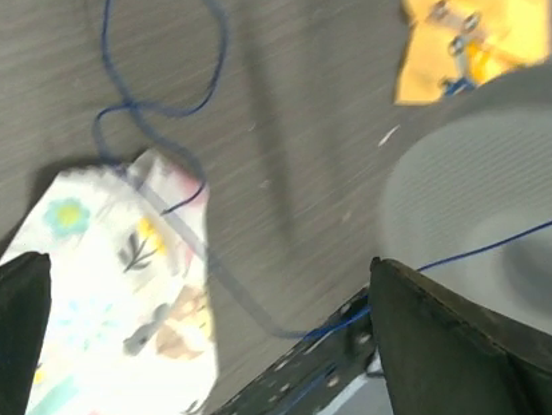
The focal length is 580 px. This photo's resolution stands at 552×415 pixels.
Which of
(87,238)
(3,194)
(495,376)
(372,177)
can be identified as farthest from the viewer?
(372,177)

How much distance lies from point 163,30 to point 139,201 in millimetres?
107

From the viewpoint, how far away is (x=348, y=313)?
608 mm

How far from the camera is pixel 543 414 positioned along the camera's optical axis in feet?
0.246

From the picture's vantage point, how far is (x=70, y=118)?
0.319m

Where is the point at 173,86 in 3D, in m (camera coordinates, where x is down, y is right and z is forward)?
(-0.078, -0.067, 0.366)

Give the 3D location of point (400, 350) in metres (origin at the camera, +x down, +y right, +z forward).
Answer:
(0.031, 0.026, 0.128)

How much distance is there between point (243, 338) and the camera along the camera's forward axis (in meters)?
0.492

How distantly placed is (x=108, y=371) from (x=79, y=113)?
16.1 cm

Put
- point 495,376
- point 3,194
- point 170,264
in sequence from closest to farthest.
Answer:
point 495,376 < point 3,194 < point 170,264

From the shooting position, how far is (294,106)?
1.505ft

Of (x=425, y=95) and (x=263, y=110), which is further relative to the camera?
(x=425, y=95)

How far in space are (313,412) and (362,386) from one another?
0.305 feet

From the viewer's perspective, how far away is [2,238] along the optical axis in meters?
0.308

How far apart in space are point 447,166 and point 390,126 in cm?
24.7

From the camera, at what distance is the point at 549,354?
87mm

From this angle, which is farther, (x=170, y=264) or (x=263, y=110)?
(x=263, y=110)

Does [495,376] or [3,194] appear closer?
[495,376]

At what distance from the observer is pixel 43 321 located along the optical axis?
0.459 feet

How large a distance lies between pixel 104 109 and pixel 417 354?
266 millimetres

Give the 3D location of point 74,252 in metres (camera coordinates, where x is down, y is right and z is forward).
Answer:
(0.026, -0.118, 0.327)

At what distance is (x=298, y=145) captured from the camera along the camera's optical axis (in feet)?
1.561

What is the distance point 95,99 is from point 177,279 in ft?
0.392
